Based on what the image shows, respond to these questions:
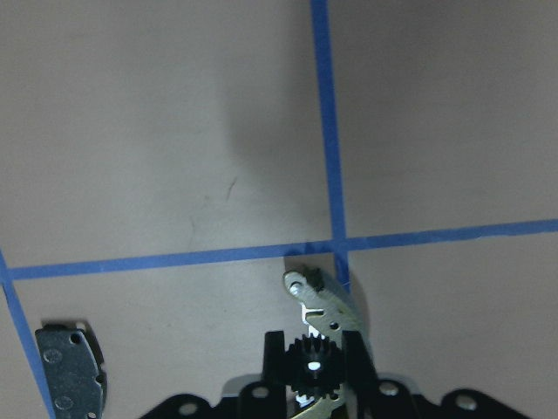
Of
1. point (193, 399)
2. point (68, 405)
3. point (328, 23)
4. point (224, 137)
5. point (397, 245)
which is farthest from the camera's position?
point (68, 405)

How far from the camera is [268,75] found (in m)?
0.249

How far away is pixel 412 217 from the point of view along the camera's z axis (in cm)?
28.2

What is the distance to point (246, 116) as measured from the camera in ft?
0.842

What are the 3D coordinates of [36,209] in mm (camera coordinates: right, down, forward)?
(-166, -1, 274)

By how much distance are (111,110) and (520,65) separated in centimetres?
25.7

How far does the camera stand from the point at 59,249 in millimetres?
284

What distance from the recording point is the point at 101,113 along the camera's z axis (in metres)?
0.254

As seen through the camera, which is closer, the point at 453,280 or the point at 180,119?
the point at 180,119

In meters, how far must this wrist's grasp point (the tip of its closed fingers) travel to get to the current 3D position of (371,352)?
0.172

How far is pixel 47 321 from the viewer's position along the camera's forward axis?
303 millimetres

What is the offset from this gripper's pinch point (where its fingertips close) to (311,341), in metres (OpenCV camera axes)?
(-0.001, -0.010, -0.014)

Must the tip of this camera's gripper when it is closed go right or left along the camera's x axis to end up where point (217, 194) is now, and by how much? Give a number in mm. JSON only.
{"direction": "left", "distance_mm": 56}

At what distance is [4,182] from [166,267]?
0.119 meters

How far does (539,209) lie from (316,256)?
6.24 inches

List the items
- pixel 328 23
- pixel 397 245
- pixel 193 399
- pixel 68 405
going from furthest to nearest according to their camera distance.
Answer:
pixel 68 405
pixel 397 245
pixel 328 23
pixel 193 399

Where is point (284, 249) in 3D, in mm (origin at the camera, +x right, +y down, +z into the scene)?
(2, 27, 288)

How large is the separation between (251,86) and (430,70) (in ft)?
0.364

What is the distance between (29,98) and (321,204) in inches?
7.75

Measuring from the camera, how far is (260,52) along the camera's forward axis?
0.244m

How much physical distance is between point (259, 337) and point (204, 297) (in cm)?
5.4

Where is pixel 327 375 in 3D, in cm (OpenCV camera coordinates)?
(1.6, 5.7, 14.1)

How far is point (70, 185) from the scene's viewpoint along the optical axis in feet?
0.882

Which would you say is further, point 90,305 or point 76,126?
point 90,305

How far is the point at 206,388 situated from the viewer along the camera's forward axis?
0.327 meters

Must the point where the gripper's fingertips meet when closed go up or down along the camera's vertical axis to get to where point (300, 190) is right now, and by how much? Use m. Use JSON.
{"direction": "up", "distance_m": 0.071}

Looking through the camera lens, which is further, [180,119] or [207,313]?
[207,313]
